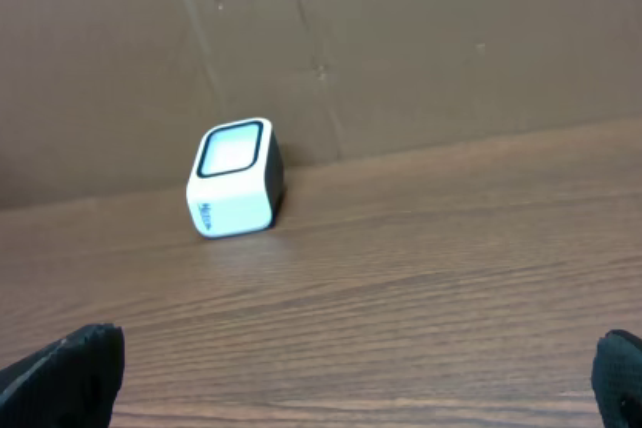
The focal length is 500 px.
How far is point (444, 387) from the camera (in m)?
0.30
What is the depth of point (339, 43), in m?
0.60
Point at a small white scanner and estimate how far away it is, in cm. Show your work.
Pixel: (236, 173)
Edges: (190, 177), (282, 177)
Size in pixels = 282 − 190 = 92 px
Actual size ≈ 10.1 cm
Depth = focal length × actual size ÷ size in pixels = 500 × 10.1 ÷ 92 = 54.9 cm
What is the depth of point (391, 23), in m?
0.57
